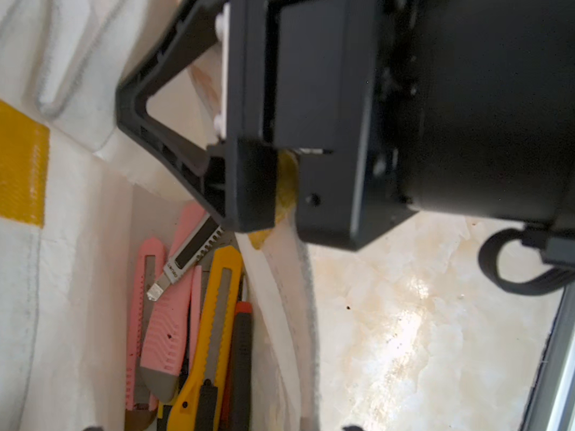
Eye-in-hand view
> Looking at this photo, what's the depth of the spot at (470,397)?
About 13.5 inches.
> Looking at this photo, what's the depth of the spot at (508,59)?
About 3.2 inches.
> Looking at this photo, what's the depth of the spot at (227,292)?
About 11.1 inches.
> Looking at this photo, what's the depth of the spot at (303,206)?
About 3.2 inches.
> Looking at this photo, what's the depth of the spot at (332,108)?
About 3.0 inches.
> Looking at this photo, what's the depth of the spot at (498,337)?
About 14.3 inches.
